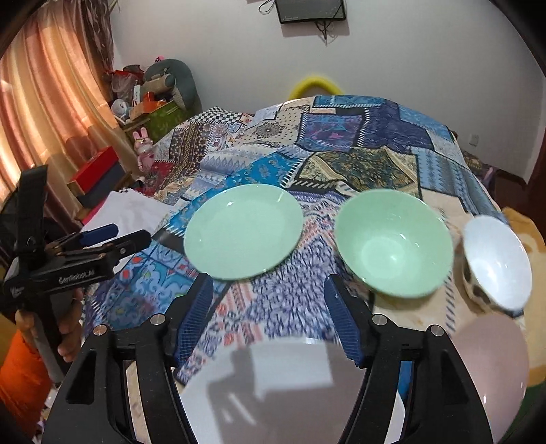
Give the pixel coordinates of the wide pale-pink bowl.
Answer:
[491,369]

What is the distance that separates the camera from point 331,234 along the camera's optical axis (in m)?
0.261

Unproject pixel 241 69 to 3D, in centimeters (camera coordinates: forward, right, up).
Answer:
(116.3, -18.0, 110.0)

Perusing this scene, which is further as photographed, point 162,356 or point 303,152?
point 303,152

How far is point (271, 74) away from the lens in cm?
115.5

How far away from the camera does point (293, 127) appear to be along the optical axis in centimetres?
60.7

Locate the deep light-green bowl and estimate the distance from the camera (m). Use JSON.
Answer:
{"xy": [392, 243], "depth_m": 0.234}

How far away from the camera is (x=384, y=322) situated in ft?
0.227

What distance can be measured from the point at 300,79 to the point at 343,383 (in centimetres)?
149.9

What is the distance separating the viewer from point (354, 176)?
33.8 cm

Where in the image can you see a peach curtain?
(51, 113)

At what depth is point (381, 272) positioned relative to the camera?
0.216 metres

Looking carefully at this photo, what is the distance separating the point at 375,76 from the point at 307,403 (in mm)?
1514

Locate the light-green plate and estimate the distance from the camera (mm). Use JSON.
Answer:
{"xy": [243, 232], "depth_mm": 311}

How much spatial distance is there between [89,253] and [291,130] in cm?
61.8

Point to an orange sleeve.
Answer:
(24, 376)

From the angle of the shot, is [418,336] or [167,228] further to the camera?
[167,228]

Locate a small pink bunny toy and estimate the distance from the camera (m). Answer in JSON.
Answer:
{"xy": [145, 154], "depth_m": 0.822}

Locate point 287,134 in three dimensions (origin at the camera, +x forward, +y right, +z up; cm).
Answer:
(60.4, 6.2, 28.3)

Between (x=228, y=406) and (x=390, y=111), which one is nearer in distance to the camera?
(x=228, y=406)

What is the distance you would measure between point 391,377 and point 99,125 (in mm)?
1863

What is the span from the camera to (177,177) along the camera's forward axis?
778 millimetres

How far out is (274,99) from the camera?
51.28 inches
